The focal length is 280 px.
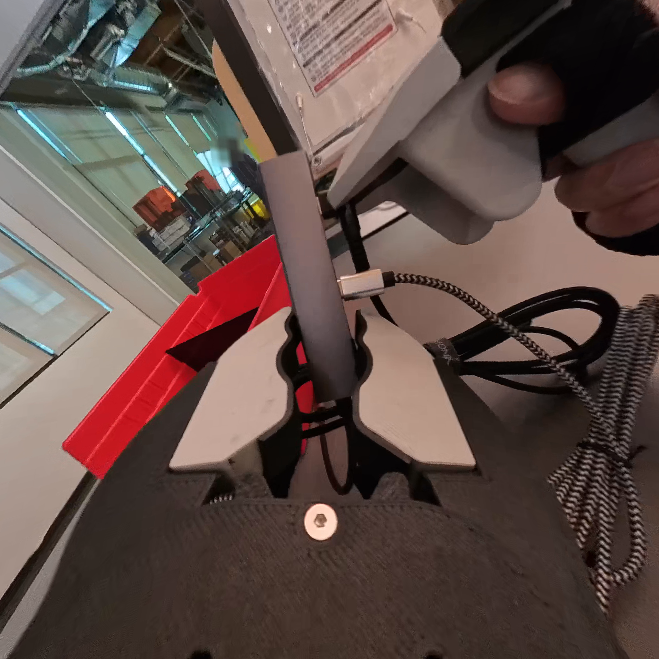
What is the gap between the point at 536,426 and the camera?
15.4cm

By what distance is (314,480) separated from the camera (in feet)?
0.675

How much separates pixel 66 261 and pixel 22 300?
559 mm

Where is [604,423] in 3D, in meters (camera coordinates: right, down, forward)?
(0.126, 0.043, 0.127)

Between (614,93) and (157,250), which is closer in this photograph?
(614,93)

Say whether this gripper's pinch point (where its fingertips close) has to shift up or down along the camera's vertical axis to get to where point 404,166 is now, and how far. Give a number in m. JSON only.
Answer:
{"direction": "up", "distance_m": 0.062}

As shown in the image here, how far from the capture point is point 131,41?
317.8cm

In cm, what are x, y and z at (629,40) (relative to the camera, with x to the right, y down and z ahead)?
(7.2, -6.9, 6.6)

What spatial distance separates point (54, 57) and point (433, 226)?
4.437m

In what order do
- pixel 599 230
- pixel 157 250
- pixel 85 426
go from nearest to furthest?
pixel 599 230, pixel 85 426, pixel 157 250

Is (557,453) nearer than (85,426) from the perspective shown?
Yes

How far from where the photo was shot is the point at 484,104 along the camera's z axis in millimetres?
88

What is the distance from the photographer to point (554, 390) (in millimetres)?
154

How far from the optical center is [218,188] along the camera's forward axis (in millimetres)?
4913

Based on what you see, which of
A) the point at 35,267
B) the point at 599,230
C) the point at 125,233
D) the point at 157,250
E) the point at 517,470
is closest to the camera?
the point at 517,470

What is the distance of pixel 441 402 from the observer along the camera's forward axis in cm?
7.8

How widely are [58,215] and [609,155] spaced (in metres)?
3.687

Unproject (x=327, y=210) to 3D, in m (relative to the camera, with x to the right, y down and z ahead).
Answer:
(-0.001, -0.049, 0.115)

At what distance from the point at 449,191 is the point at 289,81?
0.432 metres

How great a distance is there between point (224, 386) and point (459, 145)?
0.354ft

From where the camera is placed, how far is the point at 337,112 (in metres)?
0.390

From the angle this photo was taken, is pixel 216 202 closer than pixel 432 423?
No

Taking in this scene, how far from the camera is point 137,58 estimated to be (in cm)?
398.0

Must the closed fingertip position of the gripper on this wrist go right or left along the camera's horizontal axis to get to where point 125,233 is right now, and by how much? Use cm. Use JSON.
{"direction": "left", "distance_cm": 219.9}

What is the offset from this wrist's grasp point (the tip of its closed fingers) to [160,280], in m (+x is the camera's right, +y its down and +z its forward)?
(-1.967, -0.561, 3.080)

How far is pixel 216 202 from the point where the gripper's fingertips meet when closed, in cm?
528.0

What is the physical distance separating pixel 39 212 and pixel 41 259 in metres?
0.413
